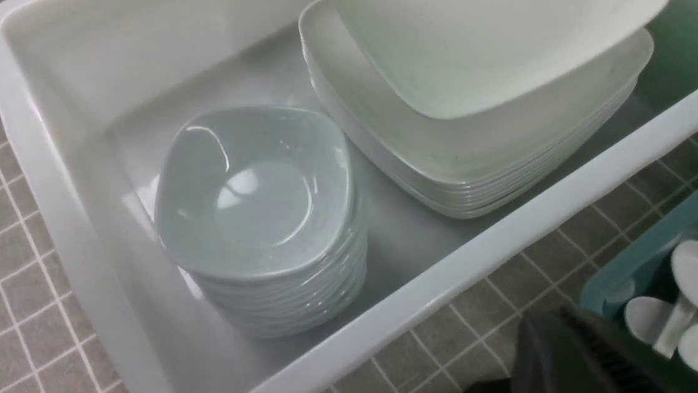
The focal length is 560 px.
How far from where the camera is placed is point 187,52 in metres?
0.579

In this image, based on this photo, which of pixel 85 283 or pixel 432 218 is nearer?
pixel 85 283

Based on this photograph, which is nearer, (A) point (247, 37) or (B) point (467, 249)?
(B) point (467, 249)

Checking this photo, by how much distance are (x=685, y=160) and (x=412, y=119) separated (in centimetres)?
25.3

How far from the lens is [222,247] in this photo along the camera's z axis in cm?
36.2

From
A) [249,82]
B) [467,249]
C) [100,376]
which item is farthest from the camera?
[249,82]

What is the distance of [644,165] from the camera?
1.192 ft

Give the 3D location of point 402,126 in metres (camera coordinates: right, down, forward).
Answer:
(0.044, -0.057, 0.463)

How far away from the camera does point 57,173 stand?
1.278ft

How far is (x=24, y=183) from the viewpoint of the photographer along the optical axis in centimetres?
56.0

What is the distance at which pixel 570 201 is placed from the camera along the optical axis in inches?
13.81

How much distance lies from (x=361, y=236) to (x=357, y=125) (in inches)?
4.74

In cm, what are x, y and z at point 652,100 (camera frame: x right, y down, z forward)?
(28.1, -8.8, 52.5)

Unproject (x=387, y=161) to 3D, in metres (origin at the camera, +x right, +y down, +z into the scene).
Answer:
(0.033, -0.029, 0.478)

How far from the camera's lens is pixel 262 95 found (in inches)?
23.05

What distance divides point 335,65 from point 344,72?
0.010m

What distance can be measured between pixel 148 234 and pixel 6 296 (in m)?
0.135

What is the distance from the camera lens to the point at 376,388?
1.446 feet

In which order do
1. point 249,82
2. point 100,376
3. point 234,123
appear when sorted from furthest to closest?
point 249,82, point 100,376, point 234,123

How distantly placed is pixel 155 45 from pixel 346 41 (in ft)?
0.630

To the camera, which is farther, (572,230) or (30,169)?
(572,230)

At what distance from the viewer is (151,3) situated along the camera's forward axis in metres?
0.525

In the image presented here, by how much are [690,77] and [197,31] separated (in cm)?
45.2
